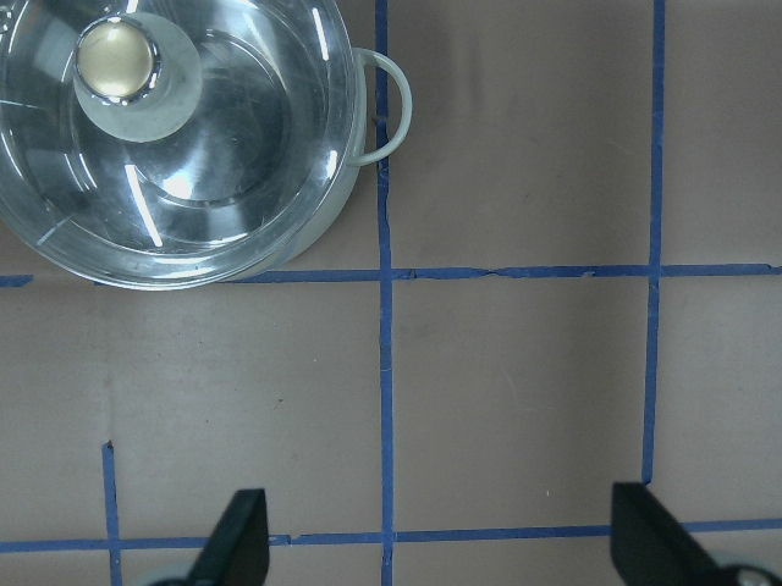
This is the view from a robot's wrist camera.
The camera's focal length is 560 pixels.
- the pot @ (306, 232) along-axis distance ahead of gripper: 232 millimetres
- claw alignment to the pot @ (306, 232): 72 millimetres left, 78 millimetres up
